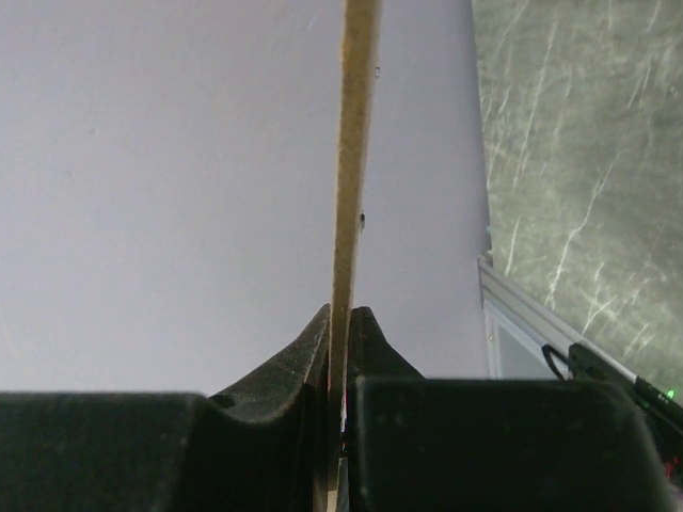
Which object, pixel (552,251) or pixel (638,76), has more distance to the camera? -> The farther one is pixel (552,251).
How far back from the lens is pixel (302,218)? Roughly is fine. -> Around 0.56 metres.
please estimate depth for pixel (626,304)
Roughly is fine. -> 0.41 metres.
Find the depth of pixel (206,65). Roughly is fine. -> About 0.46 metres from the camera.
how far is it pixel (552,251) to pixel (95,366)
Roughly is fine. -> I'd say 0.55 metres.
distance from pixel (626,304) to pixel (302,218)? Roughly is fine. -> About 0.35 metres, straight-line.
